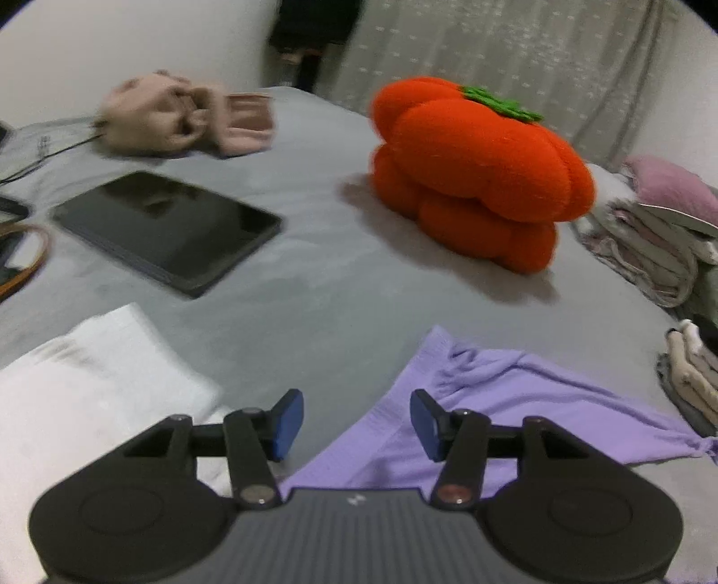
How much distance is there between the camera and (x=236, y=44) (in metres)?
1.487

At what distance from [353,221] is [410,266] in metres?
0.101

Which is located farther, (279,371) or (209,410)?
(279,371)

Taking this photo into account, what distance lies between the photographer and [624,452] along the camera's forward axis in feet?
0.834

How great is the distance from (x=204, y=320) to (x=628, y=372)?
0.567 meters

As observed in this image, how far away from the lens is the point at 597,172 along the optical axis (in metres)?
1.008

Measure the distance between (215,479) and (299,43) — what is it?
97.08 inches

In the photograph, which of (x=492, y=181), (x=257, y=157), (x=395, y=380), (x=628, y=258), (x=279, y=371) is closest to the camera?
(x=279, y=371)

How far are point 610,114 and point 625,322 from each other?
2111 millimetres

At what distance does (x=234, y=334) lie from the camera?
228mm

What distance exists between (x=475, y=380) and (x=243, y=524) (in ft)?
0.792

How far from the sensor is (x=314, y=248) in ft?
1.130

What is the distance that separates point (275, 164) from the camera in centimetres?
51.1

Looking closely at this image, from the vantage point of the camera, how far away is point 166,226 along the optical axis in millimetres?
286

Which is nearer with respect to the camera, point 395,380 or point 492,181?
point 395,380

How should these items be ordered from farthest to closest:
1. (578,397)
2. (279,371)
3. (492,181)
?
(492,181) > (578,397) > (279,371)

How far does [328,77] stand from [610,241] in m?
2.139

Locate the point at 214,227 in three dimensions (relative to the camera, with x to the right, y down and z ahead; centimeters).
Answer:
(-14.2, -9.0, 30.8)

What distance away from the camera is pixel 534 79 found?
159.0 cm

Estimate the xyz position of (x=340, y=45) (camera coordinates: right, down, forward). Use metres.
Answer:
(-0.113, -1.923, 1.805)

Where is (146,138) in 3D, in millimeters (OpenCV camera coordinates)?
(-310, -264, 374)

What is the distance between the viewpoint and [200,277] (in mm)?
250

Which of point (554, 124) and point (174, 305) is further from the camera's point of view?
point (554, 124)
